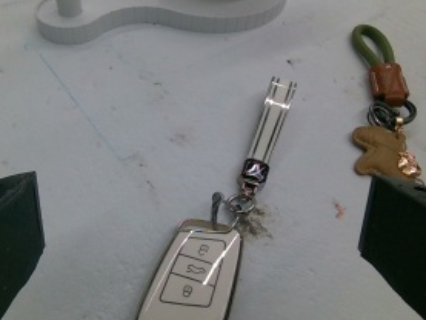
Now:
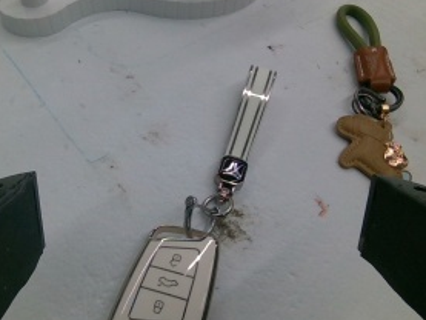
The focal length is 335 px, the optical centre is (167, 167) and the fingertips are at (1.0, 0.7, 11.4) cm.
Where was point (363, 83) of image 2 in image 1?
[378, 97]
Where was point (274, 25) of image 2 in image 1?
[293, 41]
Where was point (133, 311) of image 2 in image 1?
[163, 294]
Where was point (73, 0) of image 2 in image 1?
[105, 12]
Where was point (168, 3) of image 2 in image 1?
[194, 18]
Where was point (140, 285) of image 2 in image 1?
[170, 271]
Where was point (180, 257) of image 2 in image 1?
[207, 248]
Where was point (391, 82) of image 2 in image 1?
[405, 97]
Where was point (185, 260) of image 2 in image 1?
[212, 250]
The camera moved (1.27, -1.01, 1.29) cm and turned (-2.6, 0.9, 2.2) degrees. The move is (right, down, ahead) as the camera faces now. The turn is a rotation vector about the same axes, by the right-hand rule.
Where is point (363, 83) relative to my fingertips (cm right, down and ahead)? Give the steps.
In image 1: (378, 97)
Lens distortion: small
Without the rotation = (378, 97) rotated by (2.6, -0.9, -2.2) degrees = (370, 74)
Parallax in y = 74 - 83 = -9 px, too small to triangulate
Estimated depth: about 23.6 cm
Right of the camera = (x - centre x) * depth / focal length = (363 - 167) * 23.6 / 335 = 13.8 cm
Down from the camera = (y - centre y) * depth / focal length = (83 - 167) * 23.6 / 335 = -5.9 cm
From the fingertips = (right, down, depth) - fingertips = (13.8, -5.9, 23.6) - (1.0, 0.7, 11.4) = (12.8, -6.6, 12.2) cm
Between the fingers? no
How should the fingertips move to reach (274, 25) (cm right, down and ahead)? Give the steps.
In image 1: (293, 41)
Lens distortion: small
Without the rotation = (293, 41) rotated by (2.6, -0.9, -2.2) degrees = (284, 19)
Parallax in x = 284 - 274 = 10 px
Pixels from centre = 284 - 167 = 117 px
Depth = (focal length * move right - pixels from centre * move ahead) / parallax = (335 * 1.27 - 117 * 1.29) / 10 = (425.45 - 150.93) / 10 = 274.52 / 10 = 27.5 cm
Right of the camera = (x - centre x) * depth / focal length = (274 - 167) * 27.5 / 335 = 8.8 cm
Down from the camera = (y - centre y) * depth / focal length = (25 - 167) * 27.5 / 335 = -11.7 cm
From the fingertips = (right, down, depth) - fingertips = (8.8, -11.7, 27.5) - (1.0, 0.7, 11.4) = (7.8, -12.4, 16.1) cm
Between the fingers? no
